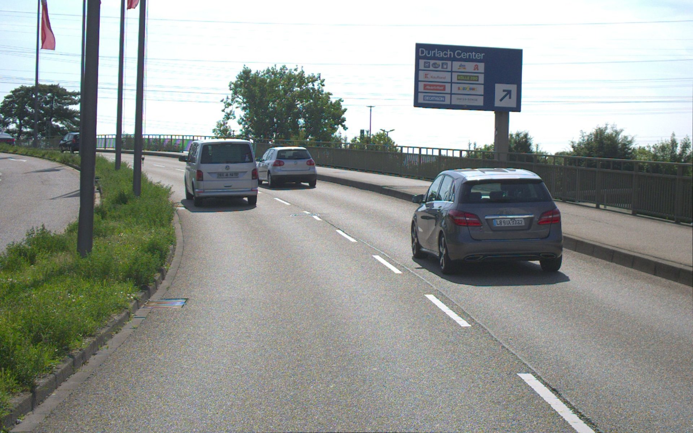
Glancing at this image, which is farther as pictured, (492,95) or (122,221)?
(492,95)

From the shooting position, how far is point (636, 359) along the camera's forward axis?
1055cm

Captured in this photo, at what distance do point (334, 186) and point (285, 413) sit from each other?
121ft

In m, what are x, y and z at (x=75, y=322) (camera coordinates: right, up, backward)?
(-2.22, -0.91, -10.26)

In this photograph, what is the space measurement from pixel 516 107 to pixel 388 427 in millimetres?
32416

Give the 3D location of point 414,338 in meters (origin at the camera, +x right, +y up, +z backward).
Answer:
(0.68, -1.21, -11.96)

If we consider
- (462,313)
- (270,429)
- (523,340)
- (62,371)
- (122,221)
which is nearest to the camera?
(270,429)

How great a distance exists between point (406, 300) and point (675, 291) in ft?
11.6

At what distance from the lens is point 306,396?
28.9 ft

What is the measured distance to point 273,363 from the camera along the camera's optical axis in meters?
10.3

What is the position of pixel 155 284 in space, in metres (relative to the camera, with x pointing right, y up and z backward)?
(-2.45, -0.93, -16.05)

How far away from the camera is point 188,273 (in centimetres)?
1911

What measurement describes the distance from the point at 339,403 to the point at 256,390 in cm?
76

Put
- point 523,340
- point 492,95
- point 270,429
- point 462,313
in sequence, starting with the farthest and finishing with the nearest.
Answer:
point 492,95 → point 462,313 → point 523,340 → point 270,429

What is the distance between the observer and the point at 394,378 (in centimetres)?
970

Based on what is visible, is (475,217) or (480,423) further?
(475,217)

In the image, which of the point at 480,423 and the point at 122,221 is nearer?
the point at 480,423

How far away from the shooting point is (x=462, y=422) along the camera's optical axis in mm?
7952

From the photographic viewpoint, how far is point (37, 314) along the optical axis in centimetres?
1084

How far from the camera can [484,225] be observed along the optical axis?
17137 mm

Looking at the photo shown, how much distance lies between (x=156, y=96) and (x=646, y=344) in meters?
22.9

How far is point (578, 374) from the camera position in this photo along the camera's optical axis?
9956 millimetres

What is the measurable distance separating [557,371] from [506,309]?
4.22 m
